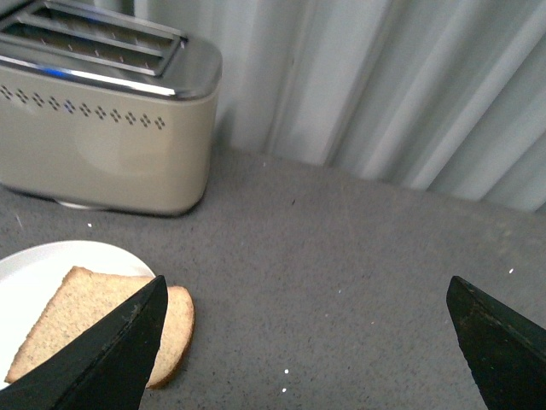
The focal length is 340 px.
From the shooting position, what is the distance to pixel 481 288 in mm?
486

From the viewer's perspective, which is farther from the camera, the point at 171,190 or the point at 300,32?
the point at 300,32

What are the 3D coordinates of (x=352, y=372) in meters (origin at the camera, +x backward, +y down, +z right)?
(-0.350, 0.170, 0.082)

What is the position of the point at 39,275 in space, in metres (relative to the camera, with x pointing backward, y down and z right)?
(-0.342, 0.067, -0.238)

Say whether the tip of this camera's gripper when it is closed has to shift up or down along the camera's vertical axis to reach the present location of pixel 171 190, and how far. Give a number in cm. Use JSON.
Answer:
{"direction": "up", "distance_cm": 4.5}

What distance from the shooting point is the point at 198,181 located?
1.365 feet

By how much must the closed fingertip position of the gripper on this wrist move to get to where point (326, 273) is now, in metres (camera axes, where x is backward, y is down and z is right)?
(-0.335, 0.060, 0.060)

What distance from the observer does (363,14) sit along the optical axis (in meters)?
0.435

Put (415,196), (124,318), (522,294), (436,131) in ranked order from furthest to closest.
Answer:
(415,196)
(436,131)
(522,294)
(124,318)

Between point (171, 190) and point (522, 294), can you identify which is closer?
point (171, 190)

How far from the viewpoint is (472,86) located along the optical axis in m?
0.519

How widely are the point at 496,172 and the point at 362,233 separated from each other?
30.3cm

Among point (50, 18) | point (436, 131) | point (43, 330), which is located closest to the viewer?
point (43, 330)

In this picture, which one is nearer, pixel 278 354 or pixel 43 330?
pixel 43 330

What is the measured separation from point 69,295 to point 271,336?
0.202 metres

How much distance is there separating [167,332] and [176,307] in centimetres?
2.5

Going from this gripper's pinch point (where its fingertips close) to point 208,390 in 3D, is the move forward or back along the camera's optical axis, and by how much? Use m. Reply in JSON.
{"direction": "forward", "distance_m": 0.207}

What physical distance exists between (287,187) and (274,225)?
91 millimetres

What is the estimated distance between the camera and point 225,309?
0.367 m

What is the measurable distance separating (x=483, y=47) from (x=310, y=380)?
0.507 meters

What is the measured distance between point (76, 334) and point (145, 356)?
263 mm

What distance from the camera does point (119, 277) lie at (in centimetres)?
33.5

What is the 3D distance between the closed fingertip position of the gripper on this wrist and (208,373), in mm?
263

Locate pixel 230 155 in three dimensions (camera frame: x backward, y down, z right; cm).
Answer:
(-56.7, -9.0, -7.1)

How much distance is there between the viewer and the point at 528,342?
2.80 inches

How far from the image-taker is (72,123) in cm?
32.3

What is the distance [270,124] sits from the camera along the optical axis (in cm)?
60.3
